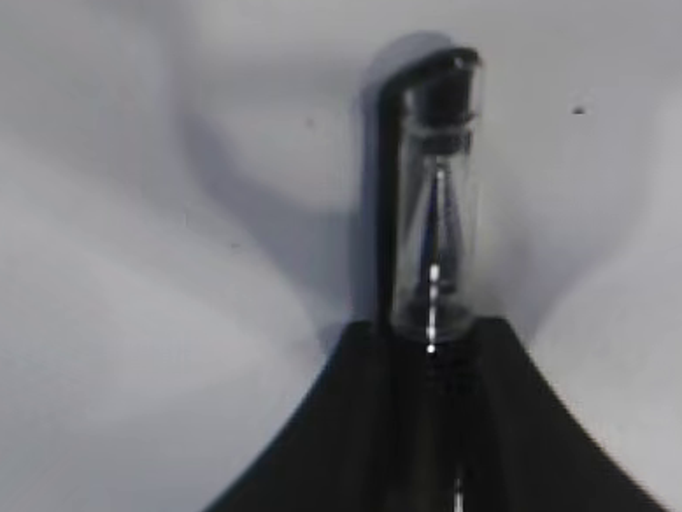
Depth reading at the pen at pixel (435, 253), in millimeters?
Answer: roughly 109 mm
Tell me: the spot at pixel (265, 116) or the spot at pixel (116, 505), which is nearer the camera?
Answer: the spot at pixel (265, 116)
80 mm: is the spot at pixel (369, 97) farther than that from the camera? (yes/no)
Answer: yes
